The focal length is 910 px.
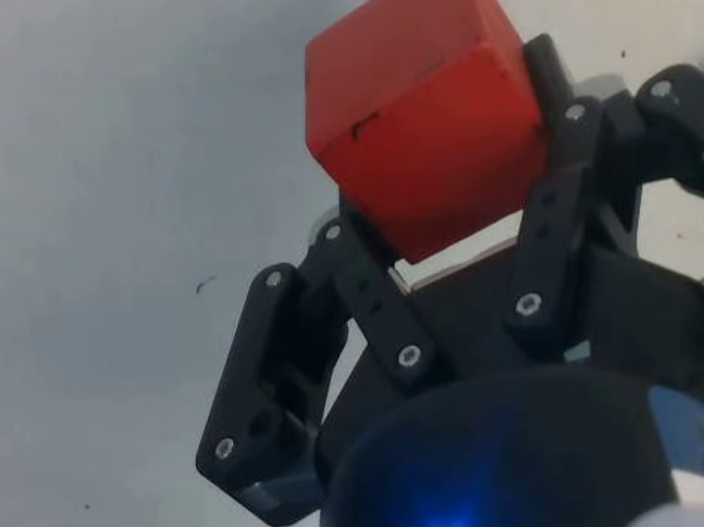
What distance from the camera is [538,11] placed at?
345 mm

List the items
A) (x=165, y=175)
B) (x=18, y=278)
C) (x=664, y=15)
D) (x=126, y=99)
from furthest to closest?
(x=18, y=278)
(x=165, y=175)
(x=126, y=99)
(x=664, y=15)

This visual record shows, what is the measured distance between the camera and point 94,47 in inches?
13.94

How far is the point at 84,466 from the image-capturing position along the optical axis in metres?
0.54

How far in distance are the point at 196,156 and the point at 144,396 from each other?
0.17m

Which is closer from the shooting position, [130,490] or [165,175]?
[165,175]

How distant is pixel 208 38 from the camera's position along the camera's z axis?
351 millimetres

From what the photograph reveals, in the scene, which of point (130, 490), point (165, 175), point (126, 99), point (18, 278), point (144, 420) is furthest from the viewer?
point (130, 490)

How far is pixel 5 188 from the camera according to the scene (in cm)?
40.1

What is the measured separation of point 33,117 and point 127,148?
3.9 cm

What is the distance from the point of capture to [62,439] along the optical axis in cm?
52.4

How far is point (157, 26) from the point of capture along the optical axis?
34.8 centimetres

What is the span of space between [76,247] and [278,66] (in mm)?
138

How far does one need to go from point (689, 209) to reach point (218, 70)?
217mm

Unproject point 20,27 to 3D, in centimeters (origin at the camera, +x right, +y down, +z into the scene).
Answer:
(-12.6, -9.0, 34.8)

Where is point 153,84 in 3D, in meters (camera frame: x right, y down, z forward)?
(-0.080, -0.072, 0.365)

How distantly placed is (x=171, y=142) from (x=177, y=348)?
5.16 inches

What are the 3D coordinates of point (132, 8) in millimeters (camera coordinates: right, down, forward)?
(-83, -96, 343)

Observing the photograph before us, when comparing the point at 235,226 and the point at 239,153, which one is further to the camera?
the point at 235,226

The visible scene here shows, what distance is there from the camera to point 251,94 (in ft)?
1.21

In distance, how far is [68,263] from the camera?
1.413ft

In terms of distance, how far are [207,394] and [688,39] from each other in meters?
0.30

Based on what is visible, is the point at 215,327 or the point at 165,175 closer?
the point at 165,175
